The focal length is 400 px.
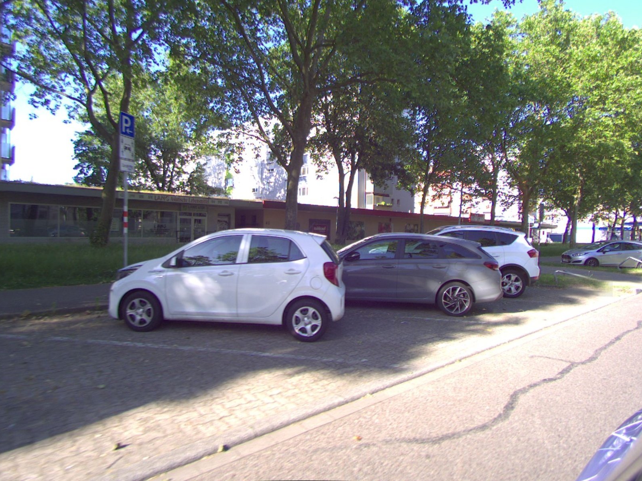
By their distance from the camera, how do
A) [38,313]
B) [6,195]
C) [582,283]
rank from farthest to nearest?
1. [6,195]
2. [582,283]
3. [38,313]

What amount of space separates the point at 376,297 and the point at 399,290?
44cm

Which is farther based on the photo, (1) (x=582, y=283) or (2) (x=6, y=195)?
(2) (x=6, y=195)

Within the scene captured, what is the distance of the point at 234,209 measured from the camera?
32.6 m

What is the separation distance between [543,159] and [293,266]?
30.4 metres

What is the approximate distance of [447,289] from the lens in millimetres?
7528

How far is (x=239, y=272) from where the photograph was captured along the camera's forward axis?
5.52 meters

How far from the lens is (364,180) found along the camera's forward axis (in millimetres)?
47978

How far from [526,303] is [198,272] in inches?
285

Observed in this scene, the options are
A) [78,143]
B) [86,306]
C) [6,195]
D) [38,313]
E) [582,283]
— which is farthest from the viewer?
[78,143]

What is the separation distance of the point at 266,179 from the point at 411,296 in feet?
178

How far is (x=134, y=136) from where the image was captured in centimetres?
766

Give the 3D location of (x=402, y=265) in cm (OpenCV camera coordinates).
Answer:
(154, 45, 762)

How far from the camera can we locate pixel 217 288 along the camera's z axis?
5519mm

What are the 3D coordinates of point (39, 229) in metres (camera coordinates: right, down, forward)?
(-16.86, -0.63, 23.16)

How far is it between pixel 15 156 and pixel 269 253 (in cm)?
3341

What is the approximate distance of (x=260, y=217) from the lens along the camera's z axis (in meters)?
35.1

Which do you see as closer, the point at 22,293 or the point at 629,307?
the point at 22,293

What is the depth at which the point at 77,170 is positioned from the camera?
5376 centimetres

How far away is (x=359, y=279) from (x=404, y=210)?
39.8 metres

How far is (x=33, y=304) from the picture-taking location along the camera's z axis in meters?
6.43

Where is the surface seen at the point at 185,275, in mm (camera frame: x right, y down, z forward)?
(-1911, 479, 5545)

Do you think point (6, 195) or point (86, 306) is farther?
point (6, 195)
